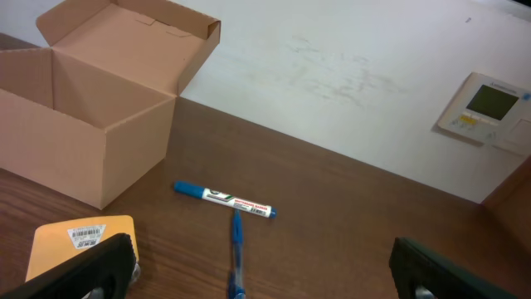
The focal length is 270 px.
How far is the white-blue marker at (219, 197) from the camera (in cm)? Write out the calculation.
Actual size ≈ 13.9 cm
Endpoints: (174, 185), (275, 213)
Apparent size = sqrt((275 - 174)^2 + (213 - 185)^2) = 105 px
Distance from the camera = focal length * actual size / apparent size = 270 * 13.9 / 105 = 35.7 cm
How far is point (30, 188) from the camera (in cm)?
28.7
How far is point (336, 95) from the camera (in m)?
0.582
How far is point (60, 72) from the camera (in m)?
0.377
